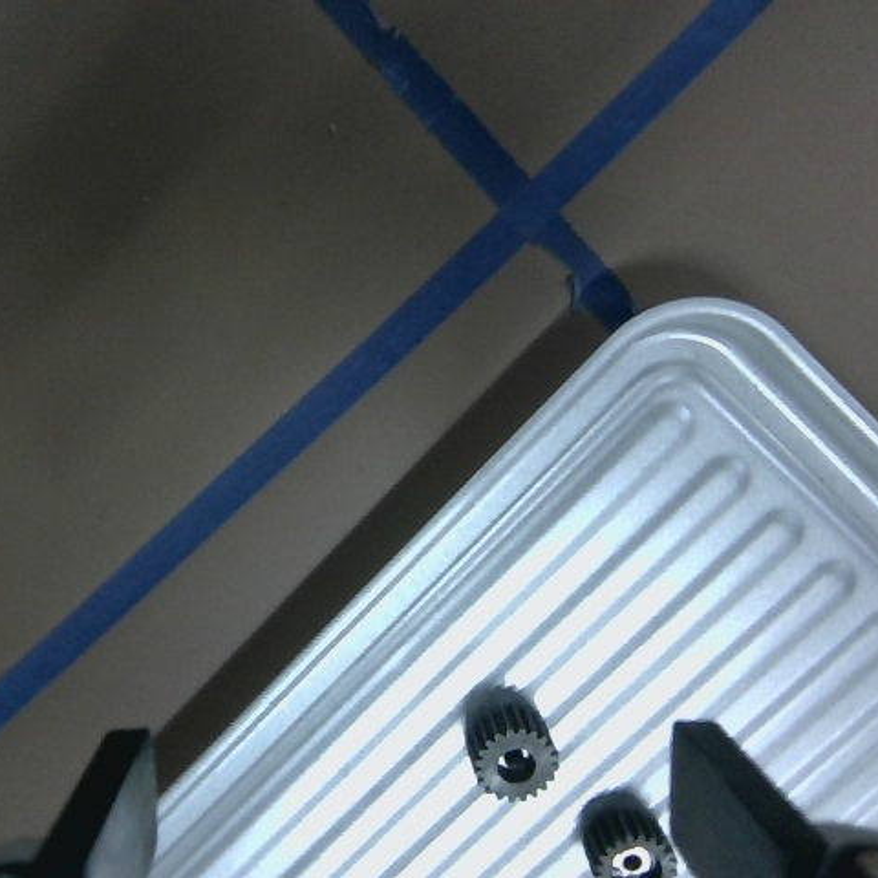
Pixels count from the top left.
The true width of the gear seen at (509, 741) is 2.1 centimetres.
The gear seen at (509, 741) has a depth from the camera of 21.5 centimetres.
